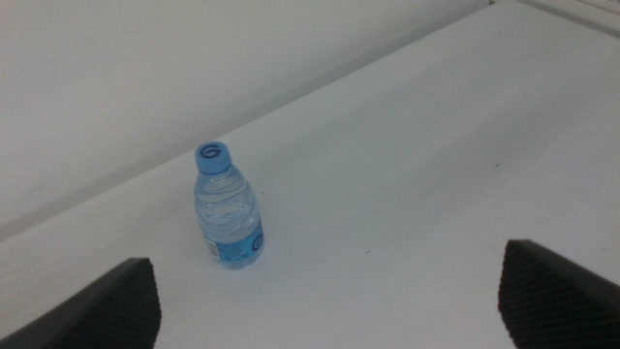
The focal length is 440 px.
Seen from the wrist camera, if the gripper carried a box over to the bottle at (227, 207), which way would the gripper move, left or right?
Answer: Left.
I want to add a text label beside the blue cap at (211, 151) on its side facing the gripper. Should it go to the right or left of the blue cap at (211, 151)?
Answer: Right.
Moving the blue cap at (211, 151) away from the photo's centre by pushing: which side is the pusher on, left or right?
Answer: Right.
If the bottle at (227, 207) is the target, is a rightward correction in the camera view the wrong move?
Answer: Yes.
